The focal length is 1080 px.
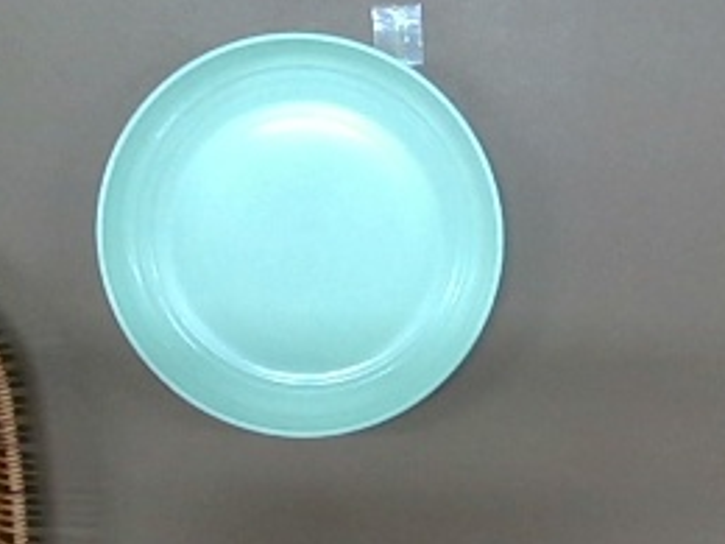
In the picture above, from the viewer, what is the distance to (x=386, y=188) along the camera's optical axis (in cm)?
55.0

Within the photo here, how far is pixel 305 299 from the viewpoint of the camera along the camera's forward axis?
1.831 feet

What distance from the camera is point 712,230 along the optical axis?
0.552 meters

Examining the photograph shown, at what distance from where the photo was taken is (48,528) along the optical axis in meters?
0.584

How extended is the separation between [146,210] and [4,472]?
154 mm

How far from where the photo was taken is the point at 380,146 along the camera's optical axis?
548mm

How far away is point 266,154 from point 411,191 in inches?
2.94

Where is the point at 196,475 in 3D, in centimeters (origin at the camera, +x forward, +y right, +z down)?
(57.7, -8.8, 10.9)

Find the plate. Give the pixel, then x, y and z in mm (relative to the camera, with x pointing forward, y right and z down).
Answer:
(302, 235), at (555, -30, -18)

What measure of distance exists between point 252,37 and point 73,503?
263 mm

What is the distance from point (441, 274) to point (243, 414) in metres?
0.123

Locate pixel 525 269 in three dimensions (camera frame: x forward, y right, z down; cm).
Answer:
(55.8, 8.5, -0.1)

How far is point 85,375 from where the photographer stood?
57.4cm

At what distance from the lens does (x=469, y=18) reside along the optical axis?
54.6 cm

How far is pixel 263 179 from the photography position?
55.2cm
